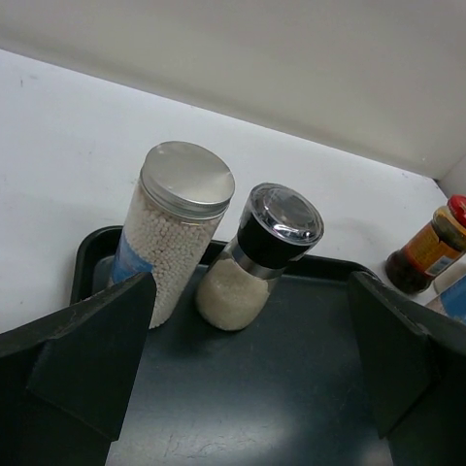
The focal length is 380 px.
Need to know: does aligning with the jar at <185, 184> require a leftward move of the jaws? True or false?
true
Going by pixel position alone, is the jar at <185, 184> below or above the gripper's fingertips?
In the picture, the jar at <185, 184> is above the gripper's fingertips.
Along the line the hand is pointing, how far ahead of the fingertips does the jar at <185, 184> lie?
Ignoring sideways offset, the jar at <185, 184> is ahead of the fingertips along the gripper's axis by 83 millimeters.
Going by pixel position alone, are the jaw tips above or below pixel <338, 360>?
The jaw tips appear above pixel <338, 360> in the image.
